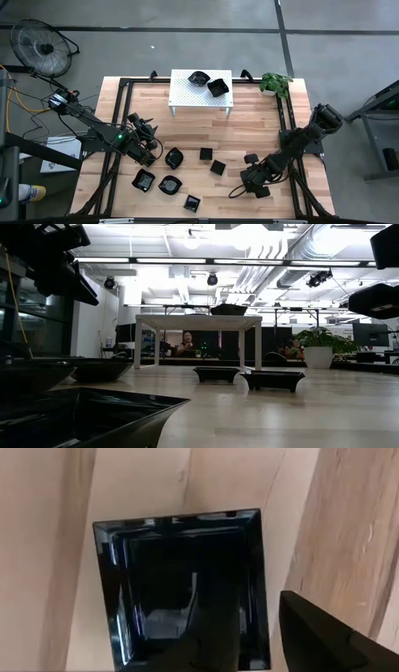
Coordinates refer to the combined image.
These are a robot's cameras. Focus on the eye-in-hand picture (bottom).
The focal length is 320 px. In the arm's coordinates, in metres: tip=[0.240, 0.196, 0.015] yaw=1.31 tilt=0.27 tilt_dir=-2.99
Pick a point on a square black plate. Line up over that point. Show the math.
Square black plate: at (183, 587)
Spot straight below the gripper: (263, 593)
Gap right in the picture ≈ -0.030 m
Gap up in the picture ≈ 0.001 m
Picture right, in the arm's axes = (cos(yaw), sin(yaw)) = (cos(1.31), sin(1.31)) = (0.258, 0.966)
Picture up, in the arm's axes = (-sin(yaw), cos(yaw)) = (-0.966, 0.258)
Move = gap right · picture right + gap up · picture up = -0.030 · (0.258, 0.966) + 0.001 · (-0.966, 0.258) = (-0.009, -0.029) m
Target = tip + move = (0.240, 0.196) + (-0.009, -0.029) = (0.231, 0.167) m
Length of the move = √((-0.009)² + (-0.029)²) = 0.030 m
Already lined up (within 0.02 m)? 0.030 ≥ 0.02, so no
